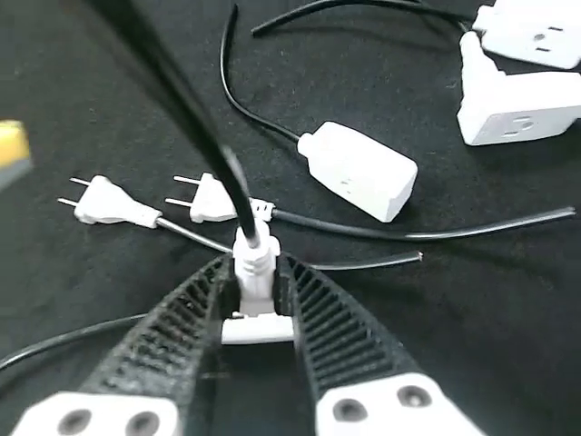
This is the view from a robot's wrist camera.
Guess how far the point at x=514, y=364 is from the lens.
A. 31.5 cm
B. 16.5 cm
B
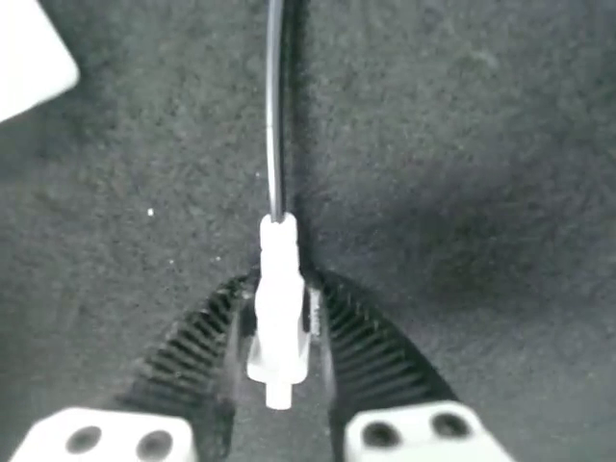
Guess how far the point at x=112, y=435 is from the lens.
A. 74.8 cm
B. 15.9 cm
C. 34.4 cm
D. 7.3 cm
D
